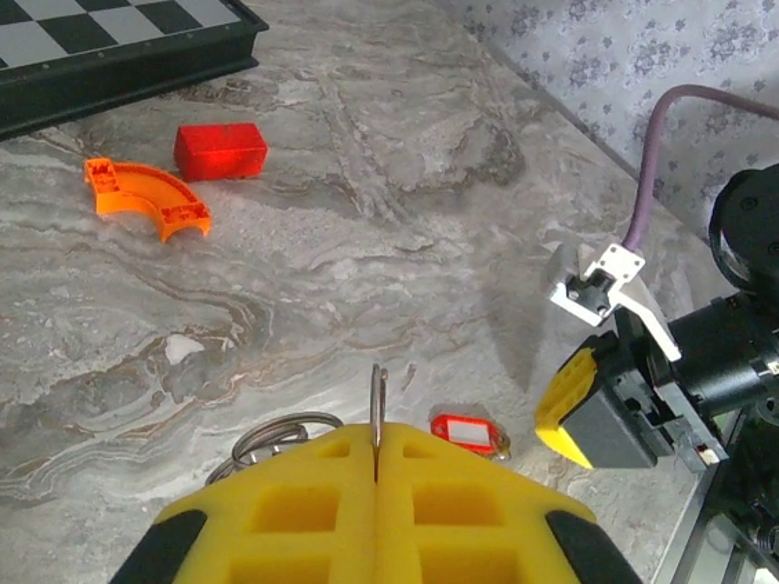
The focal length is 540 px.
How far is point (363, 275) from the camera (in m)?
0.408
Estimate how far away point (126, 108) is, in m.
0.419
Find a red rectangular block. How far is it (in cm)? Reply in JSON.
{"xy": [213, 152], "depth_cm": 38.5}
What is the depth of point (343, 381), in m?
0.347
